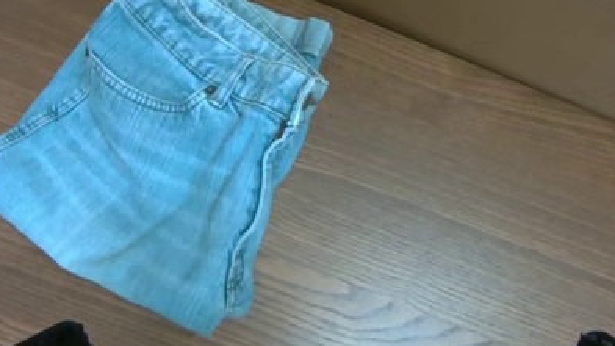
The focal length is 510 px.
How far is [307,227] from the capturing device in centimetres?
44.7

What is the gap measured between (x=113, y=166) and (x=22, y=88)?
0.12 meters

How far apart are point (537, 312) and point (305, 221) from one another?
223mm

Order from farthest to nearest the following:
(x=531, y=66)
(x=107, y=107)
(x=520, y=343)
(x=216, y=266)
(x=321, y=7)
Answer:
(x=321, y=7), (x=531, y=66), (x=520, y=343), (x=107, y=107), (x=216, y=266)

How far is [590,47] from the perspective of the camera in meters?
0.42

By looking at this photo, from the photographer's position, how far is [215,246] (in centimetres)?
37.8

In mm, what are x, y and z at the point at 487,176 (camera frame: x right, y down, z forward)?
(173, 3, 478)

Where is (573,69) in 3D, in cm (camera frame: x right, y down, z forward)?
(24.7, -9.6, 45.7)

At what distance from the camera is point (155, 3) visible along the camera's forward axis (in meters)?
0.40

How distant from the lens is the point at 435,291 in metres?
0.44

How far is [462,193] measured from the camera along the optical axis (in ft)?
1.54

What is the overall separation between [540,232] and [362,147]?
186 millimetres

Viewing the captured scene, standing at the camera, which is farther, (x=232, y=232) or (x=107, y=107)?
(x=107, y=107)

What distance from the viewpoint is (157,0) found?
0.40 m

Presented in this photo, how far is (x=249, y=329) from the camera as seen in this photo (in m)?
0.42

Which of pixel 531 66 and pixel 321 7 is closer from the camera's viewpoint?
pixel 531 66

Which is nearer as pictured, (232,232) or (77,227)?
(232,232)

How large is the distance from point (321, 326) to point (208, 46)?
0.25 m

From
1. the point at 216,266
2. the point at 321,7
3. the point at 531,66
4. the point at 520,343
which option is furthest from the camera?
the point at 321,7

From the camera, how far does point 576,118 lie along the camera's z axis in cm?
50.7

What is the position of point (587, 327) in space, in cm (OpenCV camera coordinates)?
(25.3, 14.0, 44.4)

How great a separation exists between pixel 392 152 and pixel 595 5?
0.670 ft

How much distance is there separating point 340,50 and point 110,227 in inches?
10.51
